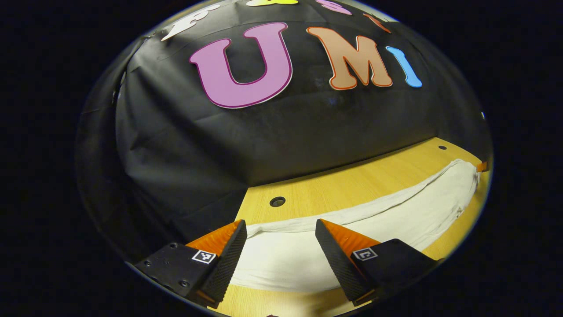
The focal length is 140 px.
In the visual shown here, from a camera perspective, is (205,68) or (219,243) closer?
(219,243)

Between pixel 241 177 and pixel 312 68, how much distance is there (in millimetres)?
494

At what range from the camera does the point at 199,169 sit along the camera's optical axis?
443mm

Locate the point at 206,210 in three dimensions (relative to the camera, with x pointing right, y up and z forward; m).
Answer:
(-0.302, -0.225, 0.477)

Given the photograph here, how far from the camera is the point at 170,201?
0.41m

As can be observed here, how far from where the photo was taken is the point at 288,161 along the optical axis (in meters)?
0.50

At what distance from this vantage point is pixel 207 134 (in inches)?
16.13

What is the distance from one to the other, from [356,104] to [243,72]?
1.229 feet

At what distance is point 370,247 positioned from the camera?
6.8 cm

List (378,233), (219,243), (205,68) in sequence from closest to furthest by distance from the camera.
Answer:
(219,243) < (378,233) < (205,68)

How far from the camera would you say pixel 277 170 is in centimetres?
52.2

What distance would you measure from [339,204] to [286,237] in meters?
0.18

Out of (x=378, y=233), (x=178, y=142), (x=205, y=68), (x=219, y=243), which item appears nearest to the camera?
(x=219, y=243)

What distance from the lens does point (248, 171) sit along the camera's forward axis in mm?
510

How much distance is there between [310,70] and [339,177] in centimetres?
42.6

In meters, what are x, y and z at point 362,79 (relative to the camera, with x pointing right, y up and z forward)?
(0.271, 0.309, 0.338)

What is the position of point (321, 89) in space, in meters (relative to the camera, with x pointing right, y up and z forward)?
(0.121, 0.247, 0.361)

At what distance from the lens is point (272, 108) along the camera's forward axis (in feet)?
1.29

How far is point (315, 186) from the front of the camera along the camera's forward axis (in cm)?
48.0

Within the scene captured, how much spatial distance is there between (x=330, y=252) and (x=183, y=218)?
57.3cm

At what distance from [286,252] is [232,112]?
44.0 cm

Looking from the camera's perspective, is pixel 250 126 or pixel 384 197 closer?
pixel 384 197
